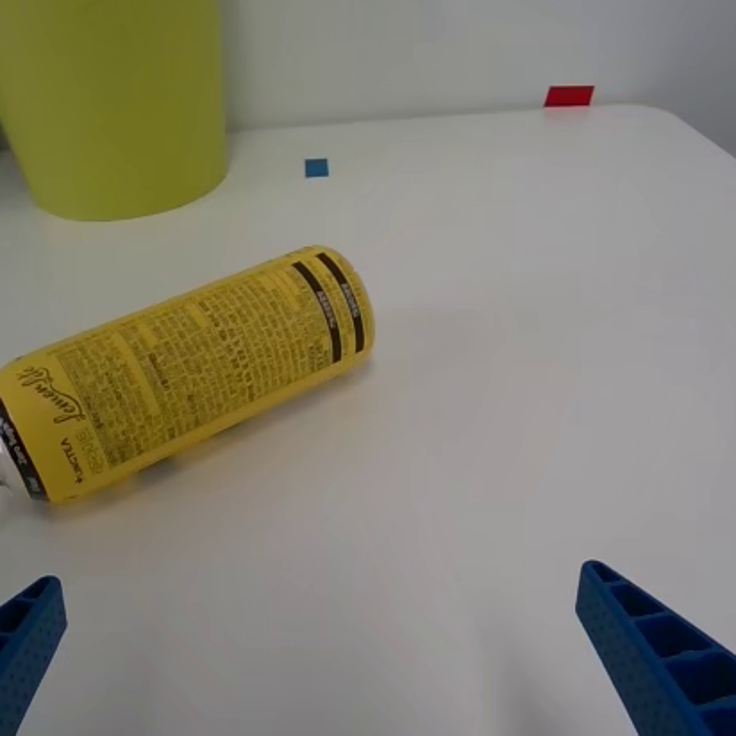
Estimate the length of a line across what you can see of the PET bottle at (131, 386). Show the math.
Actual size ~ 6.3 cm
Edges: (105, 323), (163, 462)
Size in the image = sqrt((163 - 105)**2 + (462 - 323)**2) = 151 px
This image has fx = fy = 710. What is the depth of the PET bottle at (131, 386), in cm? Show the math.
Distance = focal length * actual size / size in the image = 710 * 6.3 / 151 = 29.6 cm
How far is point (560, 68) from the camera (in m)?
0.642
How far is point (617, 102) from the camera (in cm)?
66.5
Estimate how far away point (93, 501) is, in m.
0.301
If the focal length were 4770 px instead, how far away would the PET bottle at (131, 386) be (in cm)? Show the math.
Distance = focal length * actual size / size in the image = 4770 * 6.3 / 151 = 199.0 cm
